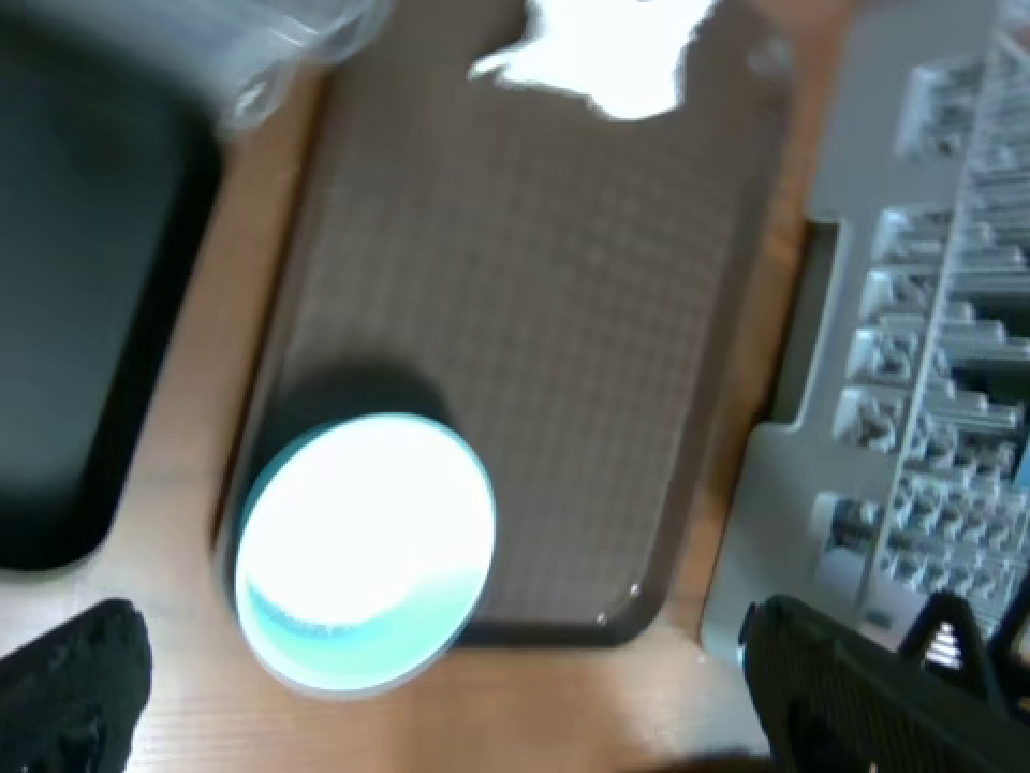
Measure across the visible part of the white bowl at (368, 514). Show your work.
True size ≈ 12.5 cm
Opposite edges: (364, 417), (364, 692)
Size in the image = 692 - 417 = 275 px
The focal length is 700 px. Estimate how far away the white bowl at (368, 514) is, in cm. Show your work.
Distance = focal length · true size / size in the image = 700 · 12.5 / 275 = 31.8 cm
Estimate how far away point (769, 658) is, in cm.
8.7
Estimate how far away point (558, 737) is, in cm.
43.9
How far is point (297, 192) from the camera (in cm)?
30.8
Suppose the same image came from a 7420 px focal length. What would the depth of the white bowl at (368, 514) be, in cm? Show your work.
Distance = focal length · true size / size in the image = 7420 · 12.5 / 275 = 337.3 cm
